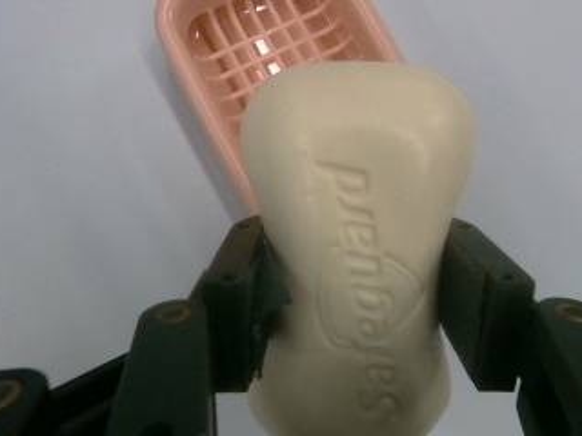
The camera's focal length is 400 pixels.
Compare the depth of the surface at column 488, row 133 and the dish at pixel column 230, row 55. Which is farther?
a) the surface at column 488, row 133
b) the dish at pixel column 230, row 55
a)
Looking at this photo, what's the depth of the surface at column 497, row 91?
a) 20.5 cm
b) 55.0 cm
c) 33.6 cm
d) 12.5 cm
a)
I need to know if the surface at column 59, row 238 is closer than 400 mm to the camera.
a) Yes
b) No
a)
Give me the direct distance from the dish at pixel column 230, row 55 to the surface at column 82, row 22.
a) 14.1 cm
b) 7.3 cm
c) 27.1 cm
b)
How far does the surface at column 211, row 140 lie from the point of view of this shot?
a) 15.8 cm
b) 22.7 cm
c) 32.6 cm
a)
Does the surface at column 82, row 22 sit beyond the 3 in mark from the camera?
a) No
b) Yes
b)
